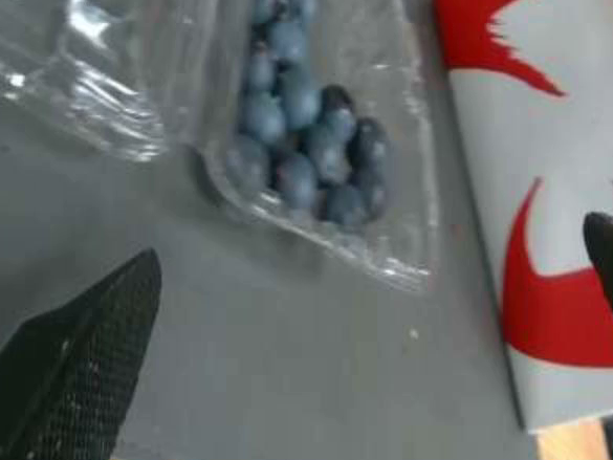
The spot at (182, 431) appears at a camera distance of 14.5 cm.
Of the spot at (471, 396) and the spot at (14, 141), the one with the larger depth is the spot at (471, 396).
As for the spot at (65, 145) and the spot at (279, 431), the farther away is the spot at (279, 431).
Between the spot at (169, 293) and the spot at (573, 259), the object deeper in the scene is the spot at (573, 259).
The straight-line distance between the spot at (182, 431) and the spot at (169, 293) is 3.0 cm.
